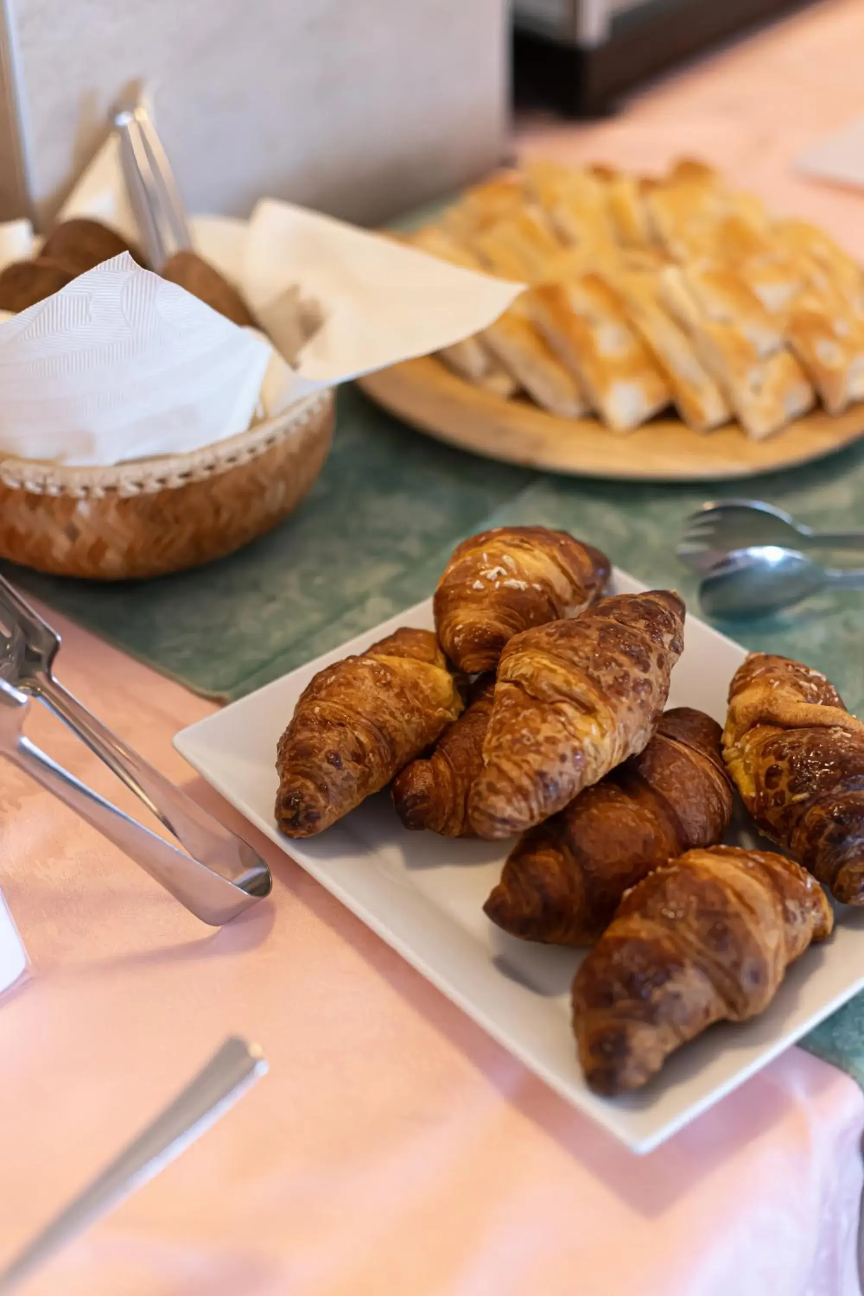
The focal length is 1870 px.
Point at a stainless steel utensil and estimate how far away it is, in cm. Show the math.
Location: (150, 183)
Edge pixels: (127, 99), (167, 259)
Apparent span = √((167 - 127)² + (259 - 99)²) = 165 px
True span ≈ 9.5 cm
Depth = focal length · true span / apparent span = 1870 · 9.5 / 165 = 107.7 cm
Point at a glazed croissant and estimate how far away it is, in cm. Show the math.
Location: (689, 958)
Edge pixels: (580, 1051), (798, 865)
Apparent span = √((798 - 580)² + (1051 - 865)²) = 287 px
True span ≈ 10.7 cm
Depth = focal length · true span / apparent span = 1870 · 10.7 / 287 = 69.7 cm
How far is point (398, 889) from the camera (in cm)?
78.5
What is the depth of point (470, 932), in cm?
77.0
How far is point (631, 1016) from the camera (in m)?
0.69
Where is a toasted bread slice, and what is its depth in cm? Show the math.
Location: (738, 350)
Edge pixels: (674, 266), (790, 419)
Apparent span = √((790 - 674)² + (419 - 266)²) = 192 px
True span ≈ 11.1 cm
Depth = focal length · true span / apparent span = 1870 · 11.1 / 192 = 108.1 cm
